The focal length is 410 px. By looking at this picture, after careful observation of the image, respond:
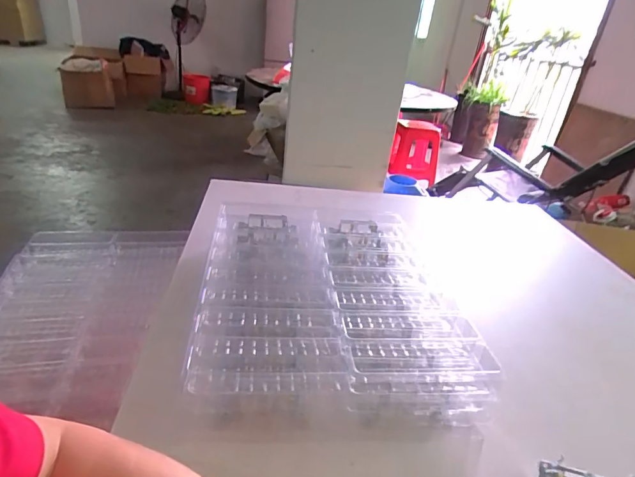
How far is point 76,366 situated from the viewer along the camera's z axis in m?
0.646

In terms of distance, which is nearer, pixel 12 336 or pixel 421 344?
pixel 421 344

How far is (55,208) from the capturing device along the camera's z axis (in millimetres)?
2483

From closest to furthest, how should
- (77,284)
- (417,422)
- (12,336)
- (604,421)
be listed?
1. (417,422)
2. (604,421)
3. (12,336)
4. (77,284)

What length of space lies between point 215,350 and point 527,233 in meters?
0.948

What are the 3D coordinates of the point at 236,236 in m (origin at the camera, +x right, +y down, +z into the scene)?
(-0.140, -0.003, 0.711)

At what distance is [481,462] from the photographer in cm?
44.9

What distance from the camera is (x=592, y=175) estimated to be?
2.199 meters

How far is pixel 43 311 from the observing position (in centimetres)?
72.9

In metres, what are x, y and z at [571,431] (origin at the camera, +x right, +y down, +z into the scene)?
(0.329, 0.250, 0.535)

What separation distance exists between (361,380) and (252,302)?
0.190 metres

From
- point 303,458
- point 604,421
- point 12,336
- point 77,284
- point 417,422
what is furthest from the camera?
point 77,284

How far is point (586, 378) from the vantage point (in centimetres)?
59.3

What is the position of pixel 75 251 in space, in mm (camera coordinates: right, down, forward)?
(-532, 29, 905)

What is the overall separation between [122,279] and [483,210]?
96.3 cm

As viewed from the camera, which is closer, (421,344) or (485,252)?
(421,344)

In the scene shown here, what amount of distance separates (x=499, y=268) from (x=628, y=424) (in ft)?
1.592

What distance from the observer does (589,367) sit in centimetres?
60.7

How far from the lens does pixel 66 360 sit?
0.648 metres

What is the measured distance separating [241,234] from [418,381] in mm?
386

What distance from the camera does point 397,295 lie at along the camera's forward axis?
0.605 metres

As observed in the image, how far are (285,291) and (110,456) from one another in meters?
0.299

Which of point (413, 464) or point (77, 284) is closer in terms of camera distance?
point (413, 464)
